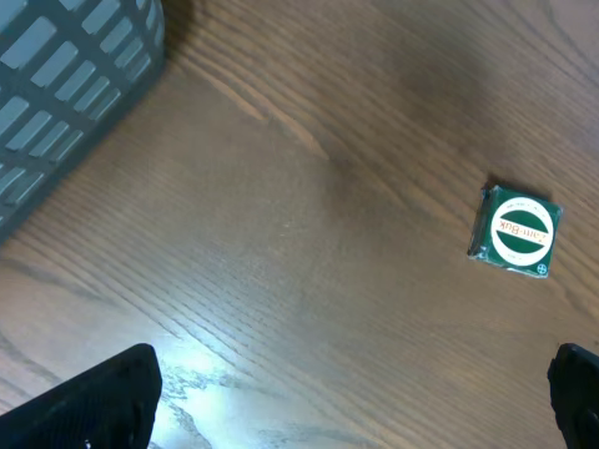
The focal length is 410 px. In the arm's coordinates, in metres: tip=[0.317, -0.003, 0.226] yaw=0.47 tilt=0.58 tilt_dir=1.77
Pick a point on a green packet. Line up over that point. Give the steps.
Green packet: pixel (516, 225)
Spot straight below the gripper: (298, 296)
Error right in the picture ≈ 0.174 m
Error up in the picture ≈ 0.060 m
Picture right, in the arm's axes = (cos(yaw), sin(yaw)) = (cos(0.47), sin(0.47)) = (0.892, 0.453)
Picture up, in the arm's axes = (-sin(yaw), cos(yaw)) = (-0.453, 0.892)
Move = error right · picture right + error up · picture up = 0.174 · (0.892, 0.453) + 0.060 · (-0.453, 0.892) = (0.128, 0.132) m
Target = tip + move = (0.317, -0.003) + (0.128, 0.132) = (0.445, 0.129) m
Length of the move = √(0.128² + 0.132²) = 0.184 m
Already lined up (within 0.02 m)? 0.184 ≥ 0.02, so no
